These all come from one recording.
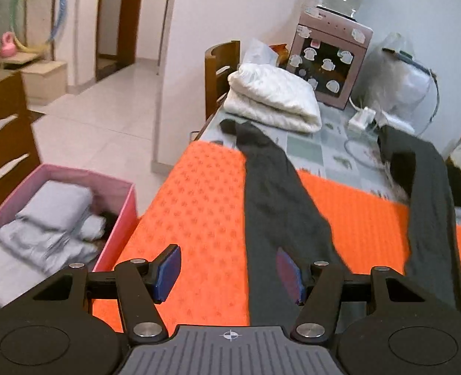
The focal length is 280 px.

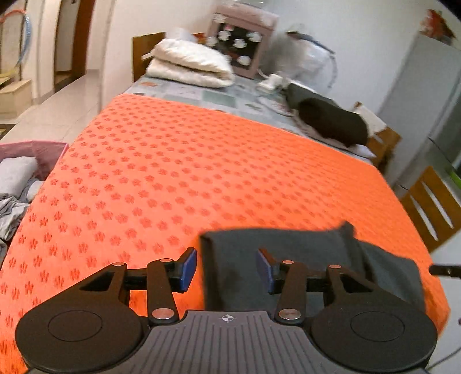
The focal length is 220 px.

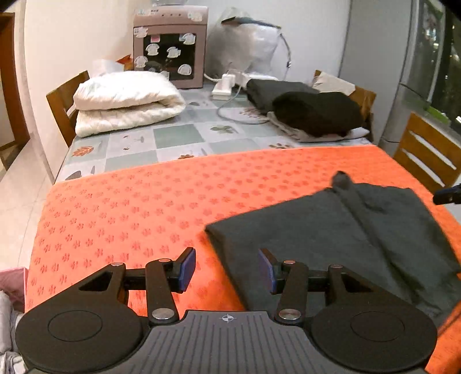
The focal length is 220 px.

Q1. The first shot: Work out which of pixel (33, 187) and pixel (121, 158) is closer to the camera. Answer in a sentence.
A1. From the camera's viewpoint, the closer of pixel (33, 187) and pixel (121, 158) is pixel (33, 187).

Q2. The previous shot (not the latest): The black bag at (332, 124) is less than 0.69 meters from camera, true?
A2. Yep.

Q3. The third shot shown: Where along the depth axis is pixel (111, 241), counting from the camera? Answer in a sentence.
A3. In camera coordinates, pixel (111, 241) has a depth of 0.22 meters.

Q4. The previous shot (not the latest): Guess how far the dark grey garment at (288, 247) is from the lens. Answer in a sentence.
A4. The distance from the camera to the dark grey garment at (288, 247) is 0.23 meters.

